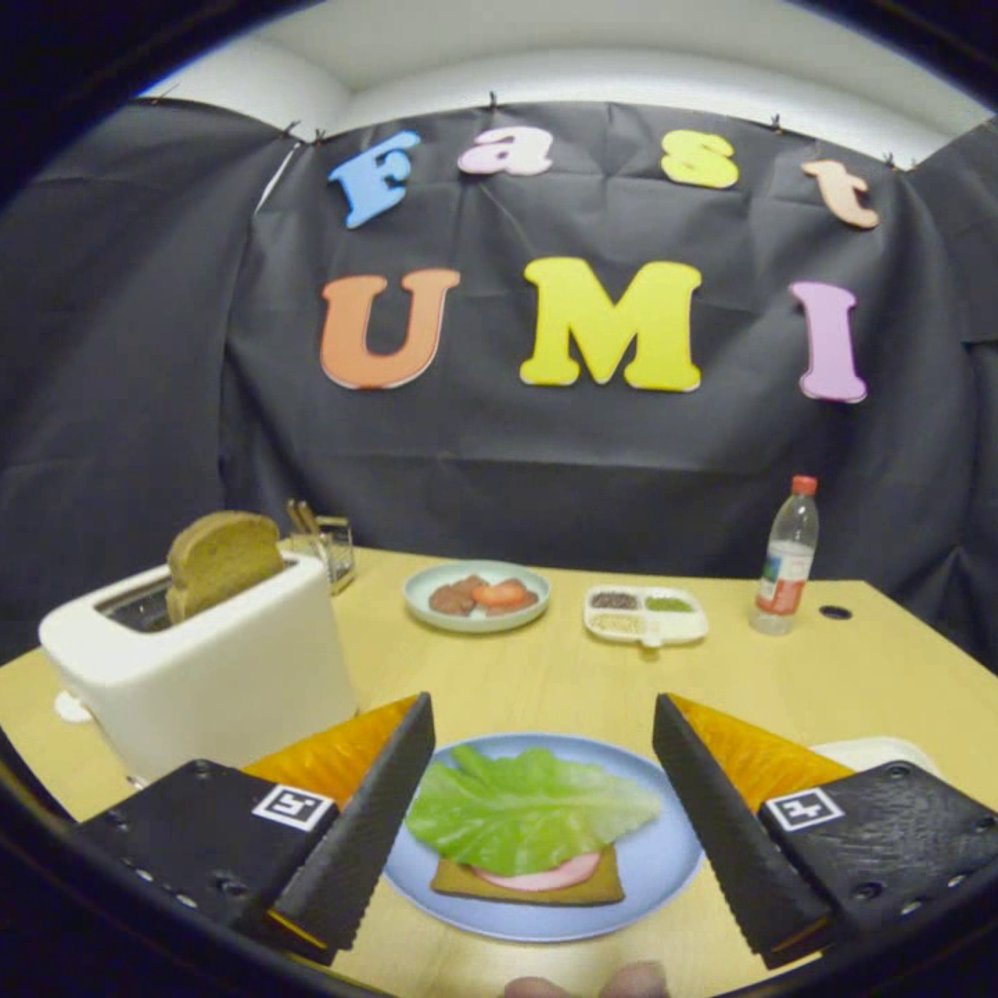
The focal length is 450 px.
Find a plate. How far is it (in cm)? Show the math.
Location: (447, 573)
Endpoints: (404, 596), (549, 596)
Apparent size = 549 - 404 = 145 px
True size ≈ 21.4 cm
Distance from the camera = focal length · true size / apparent size = 450 · 21.4 / 145 = 66.4 cm
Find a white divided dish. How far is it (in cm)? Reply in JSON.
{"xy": [632, 621], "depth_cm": 56.9}
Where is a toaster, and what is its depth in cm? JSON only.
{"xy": [212, 688], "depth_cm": 16.2}
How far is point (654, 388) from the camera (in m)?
0.86
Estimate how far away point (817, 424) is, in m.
0.83
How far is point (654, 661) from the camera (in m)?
0.49
